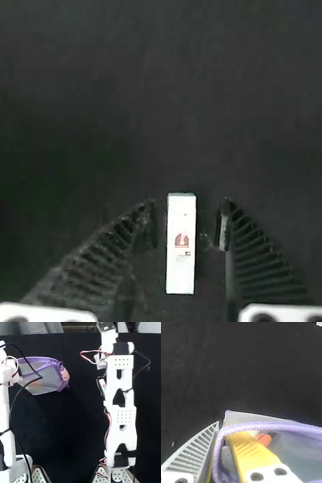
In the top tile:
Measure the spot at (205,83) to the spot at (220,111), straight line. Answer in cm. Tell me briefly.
roughly 2.0 centimetres

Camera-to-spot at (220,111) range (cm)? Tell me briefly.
Approximately 21.5 centimetres.

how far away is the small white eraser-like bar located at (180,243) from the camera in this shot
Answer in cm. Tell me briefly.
That's 21.2 centimetres.

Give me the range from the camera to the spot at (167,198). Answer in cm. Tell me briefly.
Roughly 22.2 centimetres.

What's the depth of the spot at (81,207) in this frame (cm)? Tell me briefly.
Approximately 22.6 centimetres.

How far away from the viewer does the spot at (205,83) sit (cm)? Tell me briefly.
The camera is 21.3 centimetres from the spot at (205,83).

